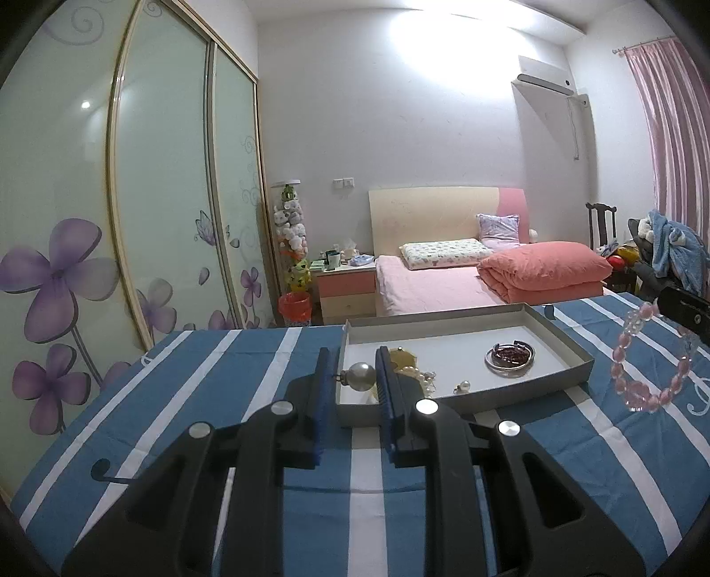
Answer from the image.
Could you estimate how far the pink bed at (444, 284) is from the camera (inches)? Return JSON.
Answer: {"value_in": 60.3}
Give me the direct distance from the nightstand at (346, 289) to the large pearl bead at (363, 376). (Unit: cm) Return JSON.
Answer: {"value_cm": 193.5}
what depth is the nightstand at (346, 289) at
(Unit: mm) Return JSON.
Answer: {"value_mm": 2048}
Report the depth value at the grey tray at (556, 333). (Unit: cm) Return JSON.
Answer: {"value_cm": 32.7}
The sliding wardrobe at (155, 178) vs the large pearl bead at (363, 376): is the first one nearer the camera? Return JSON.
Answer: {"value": false}
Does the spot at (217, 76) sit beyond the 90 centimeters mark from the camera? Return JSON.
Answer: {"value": true}
